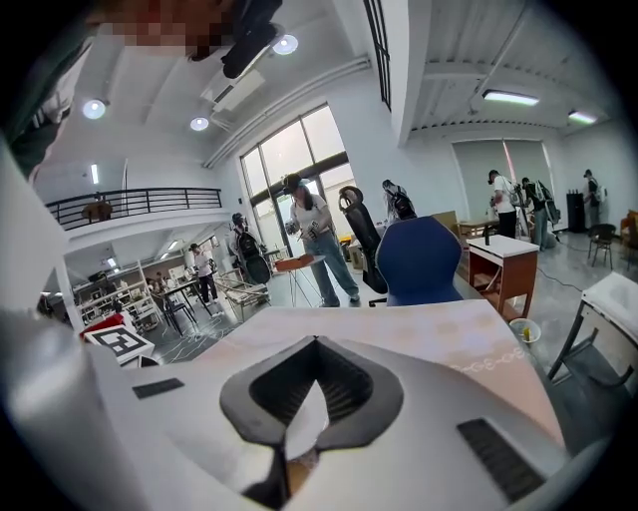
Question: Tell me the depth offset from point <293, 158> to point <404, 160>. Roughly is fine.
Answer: -1.2m.

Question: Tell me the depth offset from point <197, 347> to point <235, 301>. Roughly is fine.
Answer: -0.2m.

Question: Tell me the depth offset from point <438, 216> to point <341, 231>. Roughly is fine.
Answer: 1.3m.

